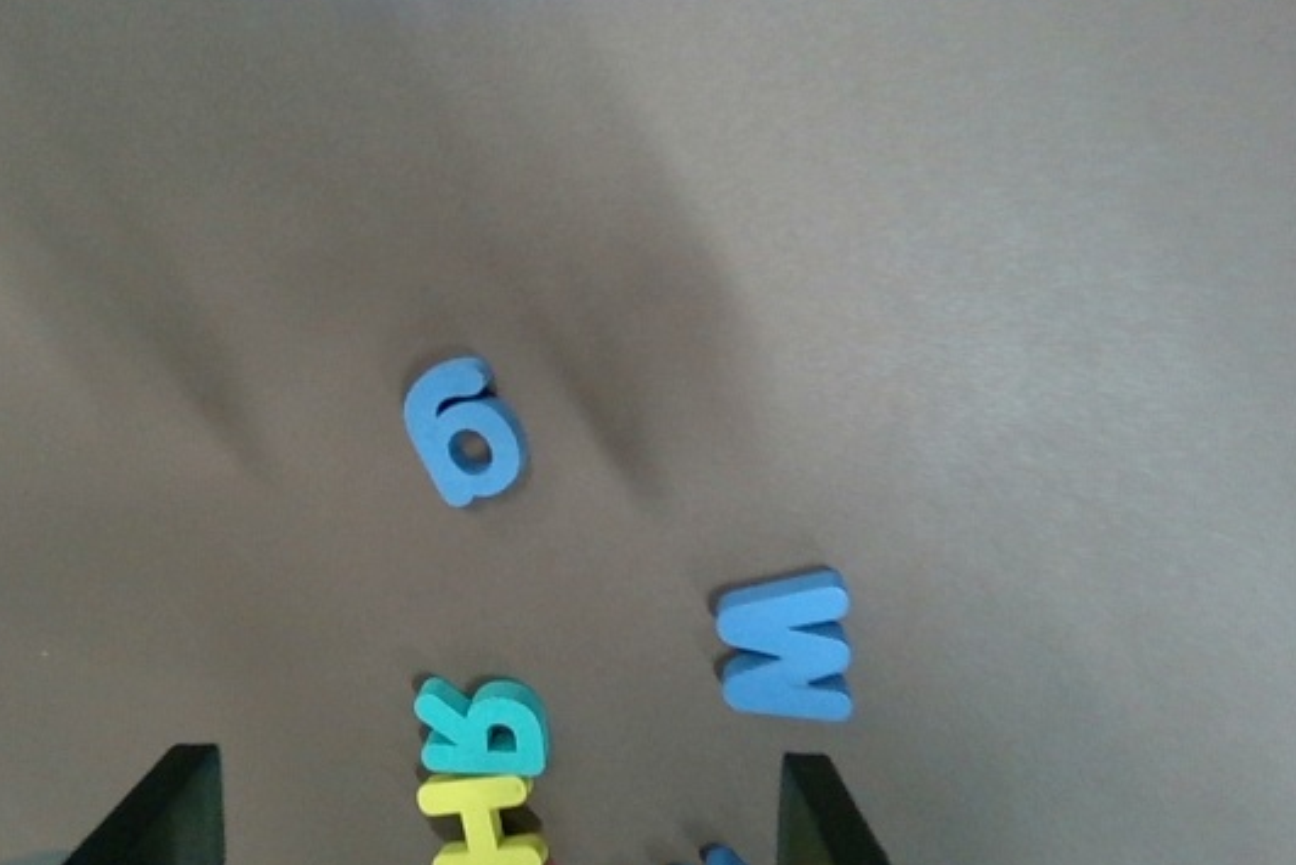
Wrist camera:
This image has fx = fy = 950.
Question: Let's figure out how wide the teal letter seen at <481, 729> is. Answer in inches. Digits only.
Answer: 1.3

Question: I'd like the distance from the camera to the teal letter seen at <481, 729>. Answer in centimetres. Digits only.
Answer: 25.1

